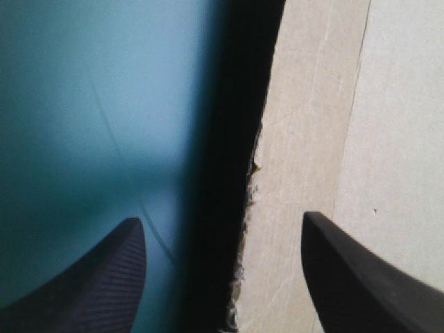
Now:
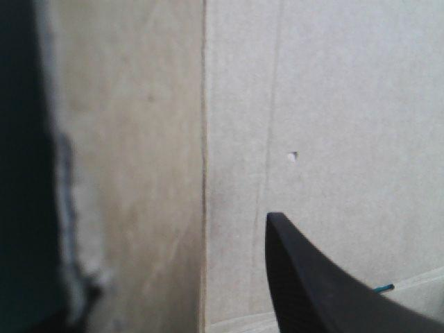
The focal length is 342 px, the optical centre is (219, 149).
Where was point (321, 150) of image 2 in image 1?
[378, 213]
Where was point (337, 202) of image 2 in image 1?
[382, 252]
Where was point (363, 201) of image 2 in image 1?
[395, 254]
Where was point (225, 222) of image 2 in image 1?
hidden
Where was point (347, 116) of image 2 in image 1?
[392, 194]
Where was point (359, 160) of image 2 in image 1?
[395, 224]
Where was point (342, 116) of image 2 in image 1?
[390, 193]
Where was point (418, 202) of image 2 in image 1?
[422, 261]
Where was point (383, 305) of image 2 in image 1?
on the gripper
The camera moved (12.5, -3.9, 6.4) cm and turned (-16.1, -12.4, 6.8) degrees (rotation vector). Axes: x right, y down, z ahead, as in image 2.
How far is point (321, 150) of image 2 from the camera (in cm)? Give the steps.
Match in image 1: (378, 213)
Lens distortion: small
Corrected for the turn = (378, 213) rotated by (16.1, 12.4, -6.8) degrees = (480, 91)
Disparity in x = 480 − 321 = 159 px
Pixels from centre = 480 − 219 = 261 px
Depth = (focal length × move right − pixels from centre × move ahead) / disparity = (342 × 12.5 − 261 × 6.4) / 159 = (4275 − 1670.4) / 159 = 2604.6 / 159 = 16.4 cm
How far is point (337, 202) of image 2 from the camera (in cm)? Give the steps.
Match in image 1: (382, 252)
Lens distortion: small
Corrected for the turn = (382, 252) rotated by (16.1, 12.4, -6.8) degrees = (483, 134)
Disparity in x = 483 − 337 = 146 px
Pixels from centre = 483 − 219 = 264 px
Depth = (focal length × move right − pixels from centre × move ahead) / disparity = (342 × 12.5 − 264 × 6.4) / 146 = (4275 − 1689.6) / 146 = 2585.4 / 146 = 17.7 cm
